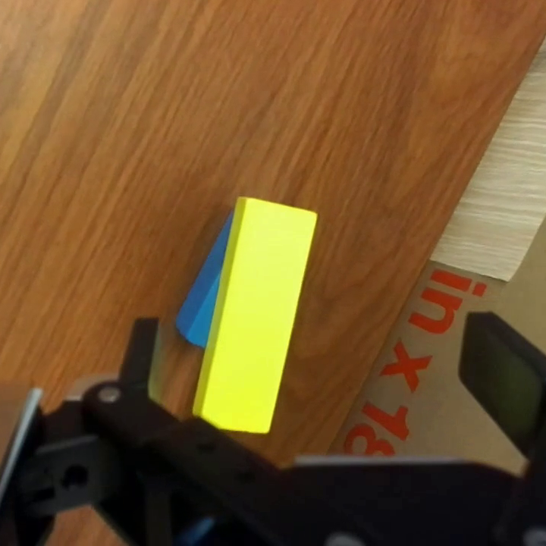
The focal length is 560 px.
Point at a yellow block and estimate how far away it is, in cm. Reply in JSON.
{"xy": [271, 230], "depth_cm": 19.7}
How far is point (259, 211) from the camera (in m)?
0.195
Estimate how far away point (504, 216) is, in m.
0.269
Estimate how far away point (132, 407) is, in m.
0.109
